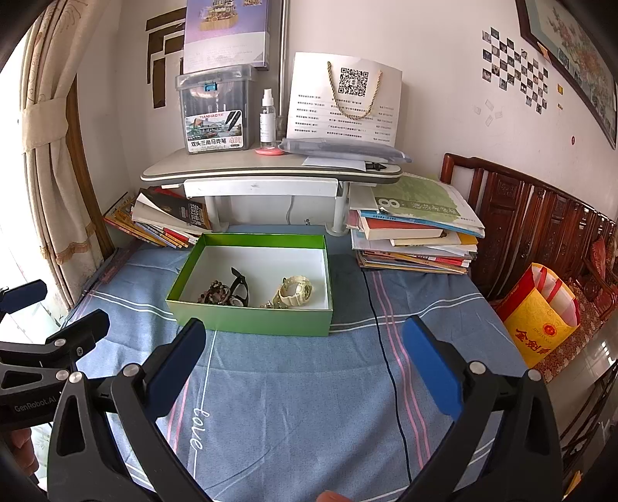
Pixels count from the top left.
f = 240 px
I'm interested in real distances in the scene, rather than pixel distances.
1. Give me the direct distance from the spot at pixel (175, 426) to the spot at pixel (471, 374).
14.5 inches
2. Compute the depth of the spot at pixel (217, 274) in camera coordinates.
19.7 inches
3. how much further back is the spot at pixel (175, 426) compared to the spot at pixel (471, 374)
6.9 inches
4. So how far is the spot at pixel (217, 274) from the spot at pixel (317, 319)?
10.3 inches
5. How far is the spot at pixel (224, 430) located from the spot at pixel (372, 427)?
8.2 inches
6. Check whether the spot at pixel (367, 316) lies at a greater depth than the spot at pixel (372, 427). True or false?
True
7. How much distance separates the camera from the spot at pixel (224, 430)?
9.7 inches
